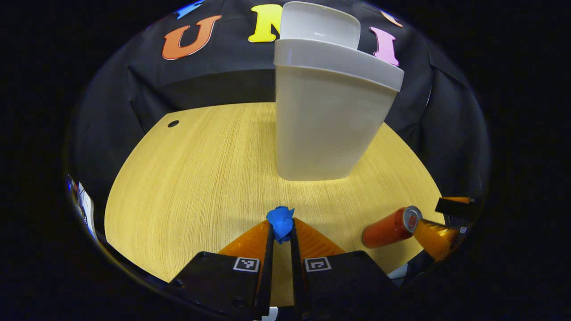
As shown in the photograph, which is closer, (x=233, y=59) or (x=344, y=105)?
(x=344, y=105)

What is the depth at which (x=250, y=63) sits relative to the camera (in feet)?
1.284

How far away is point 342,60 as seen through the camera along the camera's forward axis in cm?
9.6

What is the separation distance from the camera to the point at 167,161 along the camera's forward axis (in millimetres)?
280

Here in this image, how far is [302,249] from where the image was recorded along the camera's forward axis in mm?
84

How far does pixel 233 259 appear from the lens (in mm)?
64

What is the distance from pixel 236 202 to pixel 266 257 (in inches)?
6.66

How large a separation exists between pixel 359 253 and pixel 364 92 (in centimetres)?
17.1

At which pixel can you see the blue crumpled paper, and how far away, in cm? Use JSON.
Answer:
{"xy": [280, 221], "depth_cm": 12.4}

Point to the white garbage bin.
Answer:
[325,120]

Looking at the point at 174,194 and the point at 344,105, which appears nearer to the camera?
the point at 344,105

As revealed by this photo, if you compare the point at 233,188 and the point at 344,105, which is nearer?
the point at 344,105

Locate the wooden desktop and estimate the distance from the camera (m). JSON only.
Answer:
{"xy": [200, 178], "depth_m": 0.257}

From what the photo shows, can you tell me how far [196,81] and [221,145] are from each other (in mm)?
379

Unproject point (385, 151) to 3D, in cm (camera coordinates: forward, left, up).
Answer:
(37.0, -31.9, 4.1)

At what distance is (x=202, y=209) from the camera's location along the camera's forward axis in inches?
8.20

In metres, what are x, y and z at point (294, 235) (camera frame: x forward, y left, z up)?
(0.106, -0.008, -0.070)

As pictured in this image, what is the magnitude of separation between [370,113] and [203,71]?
584mm

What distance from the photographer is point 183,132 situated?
0.363 m

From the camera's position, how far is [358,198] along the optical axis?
0.808ft
